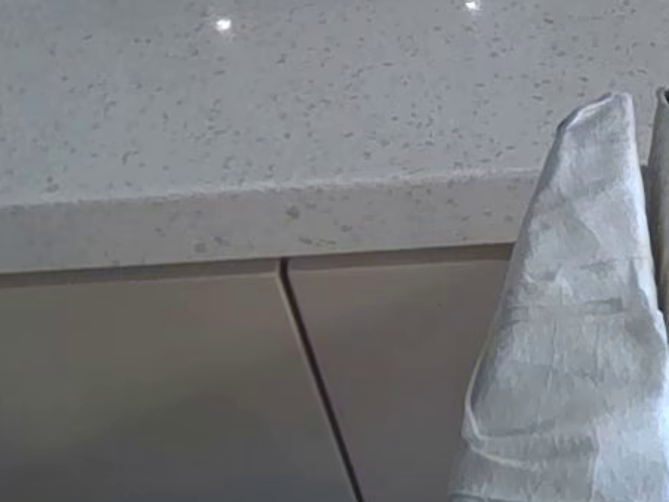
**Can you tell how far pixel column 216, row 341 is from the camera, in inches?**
16.8 in or so.

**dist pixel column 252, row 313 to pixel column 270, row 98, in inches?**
Somewhere around 3.5 in.

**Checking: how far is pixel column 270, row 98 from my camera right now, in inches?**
Close to 15.3 in.

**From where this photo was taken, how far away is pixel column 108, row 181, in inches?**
It's about 14.7 in away.

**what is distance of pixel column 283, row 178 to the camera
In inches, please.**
It's 14.1 in away.

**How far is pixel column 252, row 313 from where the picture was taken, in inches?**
It's 16.2 in away.

